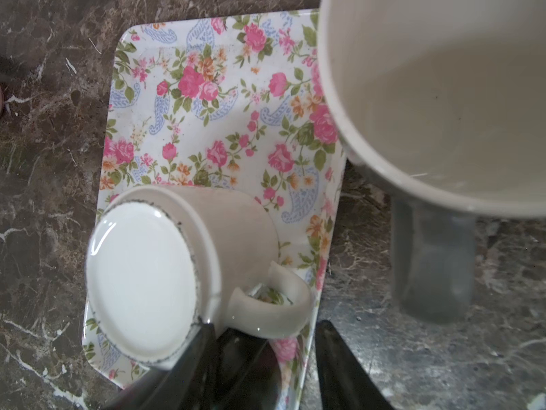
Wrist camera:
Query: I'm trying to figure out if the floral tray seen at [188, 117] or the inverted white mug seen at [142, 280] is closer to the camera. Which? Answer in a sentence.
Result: Looking at the floral tray seen at [188, 117] and the inverted white mug seen at [142, 280], the camera sits closer to the inverted white mug.
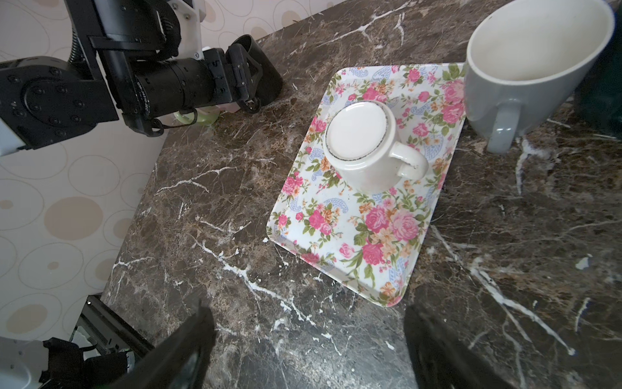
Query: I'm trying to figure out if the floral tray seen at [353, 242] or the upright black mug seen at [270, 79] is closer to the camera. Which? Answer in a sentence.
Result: Looking at the floral tray seen at [353, 242] and the upright black mug seen at [270, 79], the camera sits closer to the floral tray.
